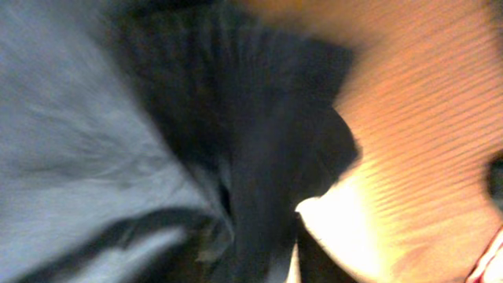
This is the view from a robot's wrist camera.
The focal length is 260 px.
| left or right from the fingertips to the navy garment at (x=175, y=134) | Left. |
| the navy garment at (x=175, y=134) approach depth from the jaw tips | 2.2 inches. |
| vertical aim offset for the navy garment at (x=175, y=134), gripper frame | Up: 0.7 inches. |
